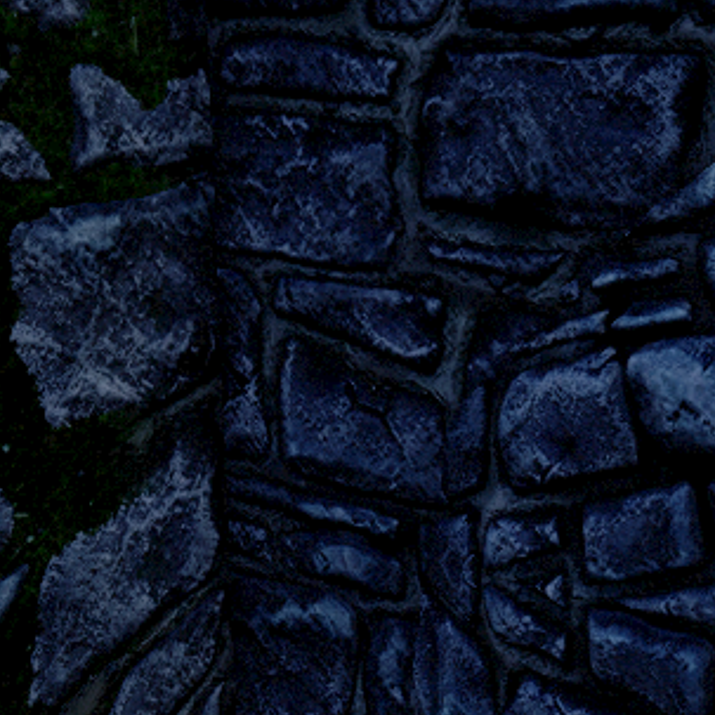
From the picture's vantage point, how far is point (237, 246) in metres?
2.86

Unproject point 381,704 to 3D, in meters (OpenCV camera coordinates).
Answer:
(0.12, 1.27, 3.21)

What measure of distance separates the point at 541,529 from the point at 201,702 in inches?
69.9

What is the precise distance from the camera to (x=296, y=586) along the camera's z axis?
3.25 meters

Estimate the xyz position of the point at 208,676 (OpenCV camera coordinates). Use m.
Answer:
(-0.56, 1.22, 3.43)

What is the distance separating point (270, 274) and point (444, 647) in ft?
4.64

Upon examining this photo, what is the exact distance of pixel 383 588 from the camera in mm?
3019

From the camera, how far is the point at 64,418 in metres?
2.50

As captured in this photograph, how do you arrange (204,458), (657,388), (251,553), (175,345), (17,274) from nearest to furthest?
(657,388) < (17,274) < (175,345) < (204,458) < (251,553)

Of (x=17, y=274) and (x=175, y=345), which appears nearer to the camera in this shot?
(x=17, y=274)

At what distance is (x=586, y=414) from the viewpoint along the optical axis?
2191 mm

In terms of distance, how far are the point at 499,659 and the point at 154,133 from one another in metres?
2.03

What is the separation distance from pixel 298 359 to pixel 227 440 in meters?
0.52

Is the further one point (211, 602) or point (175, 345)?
point (211, 602)

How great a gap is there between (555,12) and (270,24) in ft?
3.33

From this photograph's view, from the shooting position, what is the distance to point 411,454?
276 cm

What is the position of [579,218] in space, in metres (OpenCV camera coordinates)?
(0.66, -0.42, 2.16)

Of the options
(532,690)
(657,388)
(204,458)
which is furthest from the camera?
(204,458)

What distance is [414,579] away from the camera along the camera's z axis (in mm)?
2929

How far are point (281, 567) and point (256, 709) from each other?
718 mm

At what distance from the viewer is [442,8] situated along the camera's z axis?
2.15 metres

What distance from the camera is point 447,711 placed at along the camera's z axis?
2.79m

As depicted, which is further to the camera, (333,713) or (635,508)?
(333,713)
